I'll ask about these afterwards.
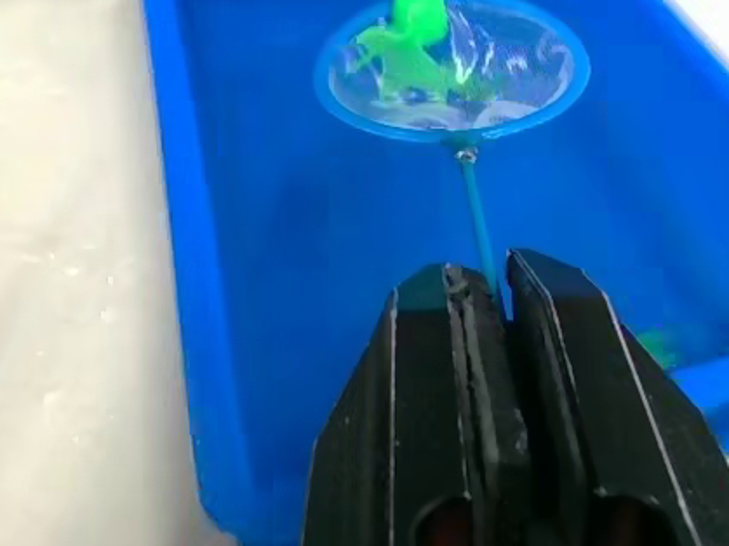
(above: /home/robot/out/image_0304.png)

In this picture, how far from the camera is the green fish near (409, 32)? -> 19.4 centimeters.
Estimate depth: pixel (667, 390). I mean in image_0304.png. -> 6.3 centimeters.
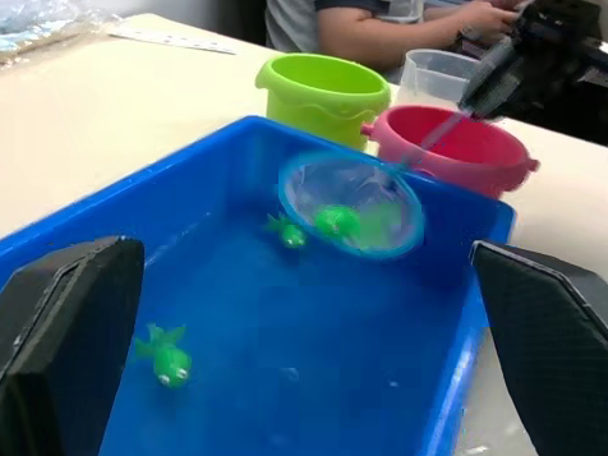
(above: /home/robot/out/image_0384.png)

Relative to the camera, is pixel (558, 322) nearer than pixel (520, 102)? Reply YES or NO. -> YES.
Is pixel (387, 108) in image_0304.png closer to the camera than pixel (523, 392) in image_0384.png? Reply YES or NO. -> NO.
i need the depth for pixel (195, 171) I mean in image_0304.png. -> 19.4 centimeters.
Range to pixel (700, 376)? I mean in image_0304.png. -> 16.2 centimeters.
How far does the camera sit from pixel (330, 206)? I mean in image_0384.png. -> 30.0 centimeters.
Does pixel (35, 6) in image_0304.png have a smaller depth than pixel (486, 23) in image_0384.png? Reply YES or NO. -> YES.
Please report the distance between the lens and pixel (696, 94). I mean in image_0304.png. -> 22.8 centimeters.
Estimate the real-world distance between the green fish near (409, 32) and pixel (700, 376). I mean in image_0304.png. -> 12.3 centimeters.
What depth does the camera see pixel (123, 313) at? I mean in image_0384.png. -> 8.4 centimeters.
